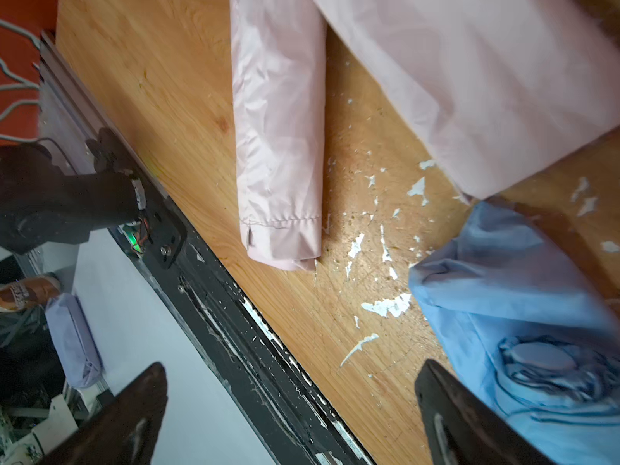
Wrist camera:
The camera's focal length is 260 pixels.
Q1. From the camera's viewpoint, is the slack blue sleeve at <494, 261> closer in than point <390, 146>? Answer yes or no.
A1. Yes

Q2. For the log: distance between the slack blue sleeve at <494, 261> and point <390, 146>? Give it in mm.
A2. It comes to 89 millimetres.

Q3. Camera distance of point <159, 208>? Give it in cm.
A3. Approximately 31.0 centimetres.

